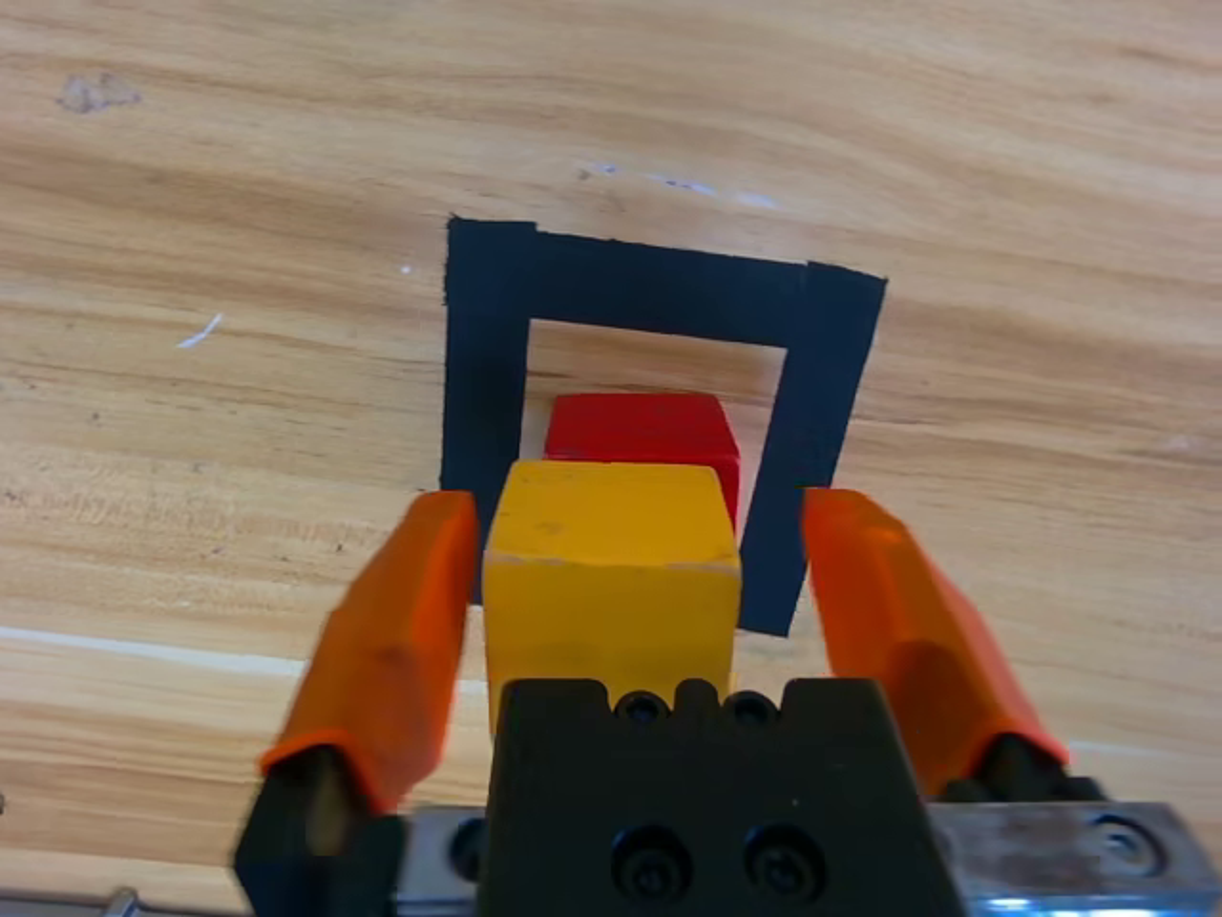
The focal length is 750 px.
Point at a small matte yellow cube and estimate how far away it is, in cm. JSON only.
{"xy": [613, 583], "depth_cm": 11.3}
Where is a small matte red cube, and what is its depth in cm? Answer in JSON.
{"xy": [642, 428], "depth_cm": 16.3}
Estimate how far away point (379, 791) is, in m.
0.09
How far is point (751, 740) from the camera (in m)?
0.08
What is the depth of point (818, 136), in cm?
16.3
